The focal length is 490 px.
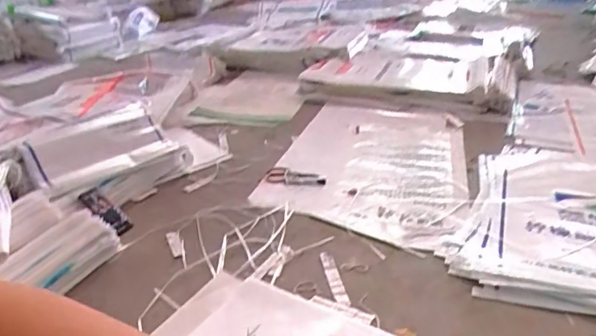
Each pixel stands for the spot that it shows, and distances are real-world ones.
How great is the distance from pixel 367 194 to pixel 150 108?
89.9cm

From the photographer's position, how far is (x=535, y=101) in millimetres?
2239

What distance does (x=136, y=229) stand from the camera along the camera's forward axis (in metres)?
1.561

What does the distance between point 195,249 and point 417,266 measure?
0.644 m

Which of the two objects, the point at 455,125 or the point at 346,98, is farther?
the point at 346,98

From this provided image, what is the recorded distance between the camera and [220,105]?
8.115 ft

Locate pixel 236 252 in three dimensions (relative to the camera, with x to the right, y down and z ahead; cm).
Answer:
(-17.2, 23.5, 135.6)

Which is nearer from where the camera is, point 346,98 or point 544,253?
point 544,253

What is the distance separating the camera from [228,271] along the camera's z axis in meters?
1.294

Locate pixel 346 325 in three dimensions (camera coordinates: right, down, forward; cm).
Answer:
(10.7, 35.1, 108.3)

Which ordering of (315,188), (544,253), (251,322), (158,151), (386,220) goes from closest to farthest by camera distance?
(251,322), (544,253), (386,220), (315,188), (158,151)

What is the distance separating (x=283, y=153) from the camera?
6.232 ft

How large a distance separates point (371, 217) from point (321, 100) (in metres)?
0.992

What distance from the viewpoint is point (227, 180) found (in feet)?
5.860

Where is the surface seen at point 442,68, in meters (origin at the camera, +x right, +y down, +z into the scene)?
(0.728, -0.501, 2.448)

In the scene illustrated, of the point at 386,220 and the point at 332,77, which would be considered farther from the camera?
the point at 332,77

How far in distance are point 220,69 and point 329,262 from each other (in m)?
1.851

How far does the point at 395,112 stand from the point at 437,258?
105.3cm

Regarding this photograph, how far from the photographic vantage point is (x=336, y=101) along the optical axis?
231.8 cm

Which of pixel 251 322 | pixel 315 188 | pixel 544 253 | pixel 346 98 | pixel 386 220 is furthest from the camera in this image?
pixel 346 98

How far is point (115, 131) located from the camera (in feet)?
5.599

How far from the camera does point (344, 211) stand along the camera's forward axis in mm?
1508

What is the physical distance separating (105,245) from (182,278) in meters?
0.284
